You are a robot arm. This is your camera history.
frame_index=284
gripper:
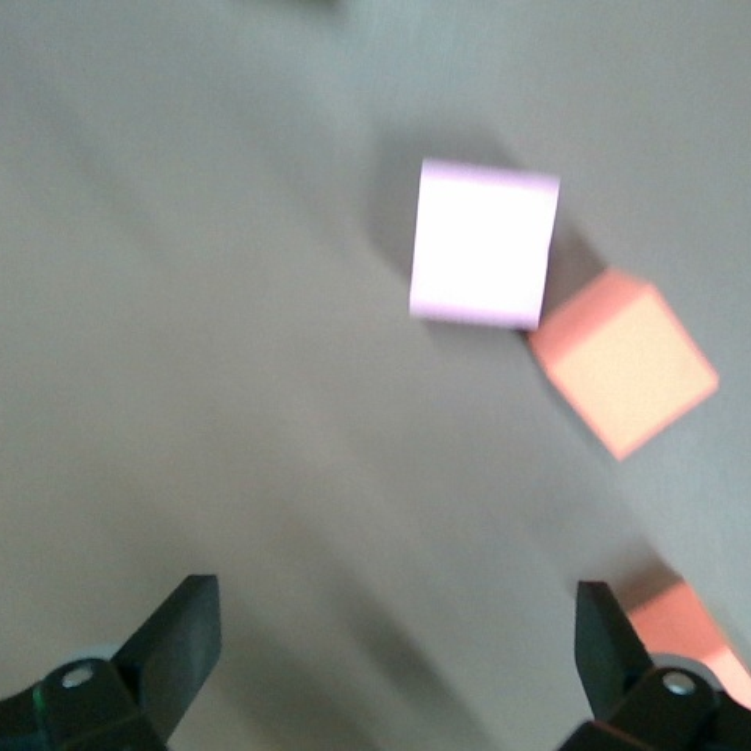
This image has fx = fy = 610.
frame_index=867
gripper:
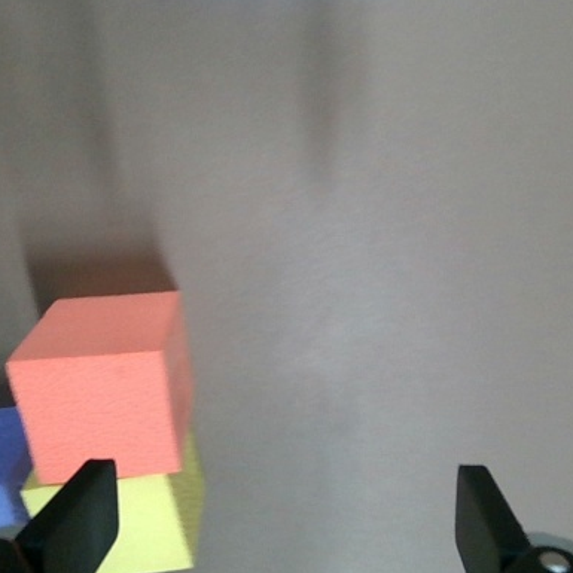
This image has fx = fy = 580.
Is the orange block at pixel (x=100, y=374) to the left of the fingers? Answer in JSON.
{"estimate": true}

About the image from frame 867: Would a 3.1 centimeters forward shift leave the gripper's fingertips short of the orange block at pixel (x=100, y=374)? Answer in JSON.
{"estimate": true}

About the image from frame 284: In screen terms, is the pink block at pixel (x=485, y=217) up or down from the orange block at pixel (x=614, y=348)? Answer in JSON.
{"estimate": "up"}

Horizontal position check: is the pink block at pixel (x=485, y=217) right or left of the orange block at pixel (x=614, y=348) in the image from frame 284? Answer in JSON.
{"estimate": "left"}

